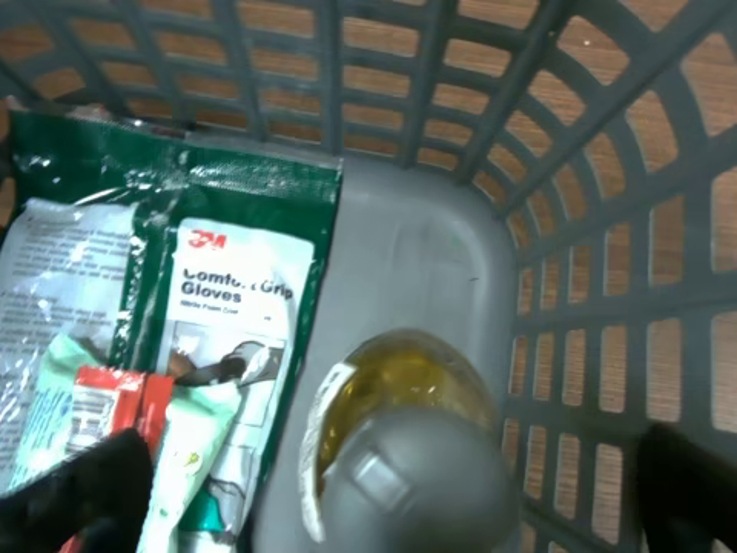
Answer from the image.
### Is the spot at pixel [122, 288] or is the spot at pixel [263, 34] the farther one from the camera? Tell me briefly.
The spot at pixel [122, 288], by depth.

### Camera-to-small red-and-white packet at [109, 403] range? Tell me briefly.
18.6 cm.

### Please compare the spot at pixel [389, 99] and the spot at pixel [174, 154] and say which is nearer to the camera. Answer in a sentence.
The spot at pixel [389, 99] is closer to the camera.

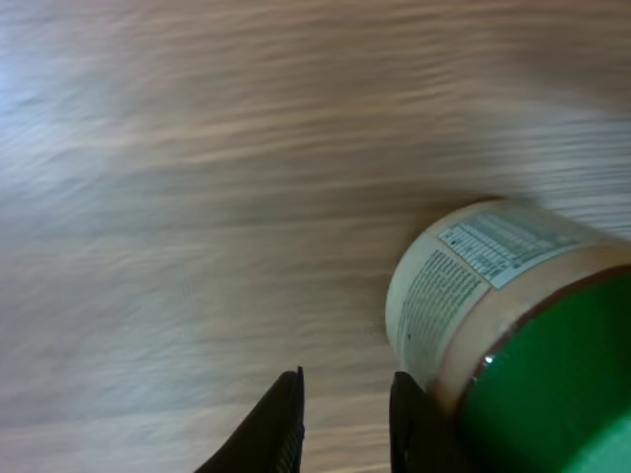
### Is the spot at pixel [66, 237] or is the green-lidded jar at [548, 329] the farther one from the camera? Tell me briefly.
The spot at pixel [66, 237], by depth.

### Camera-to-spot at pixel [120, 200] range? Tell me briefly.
12.8 cm.

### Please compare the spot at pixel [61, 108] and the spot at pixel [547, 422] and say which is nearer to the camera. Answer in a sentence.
The spot at pixel [547, 422] is closer to the camera.

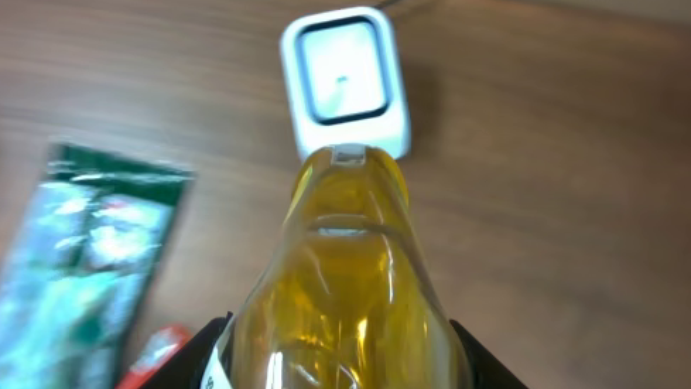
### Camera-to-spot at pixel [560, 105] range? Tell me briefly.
43.8 cm.

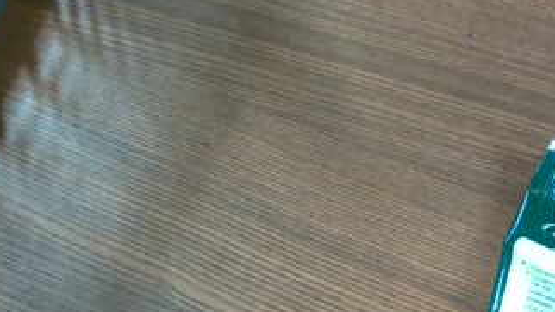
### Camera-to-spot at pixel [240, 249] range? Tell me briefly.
25.9 cm.

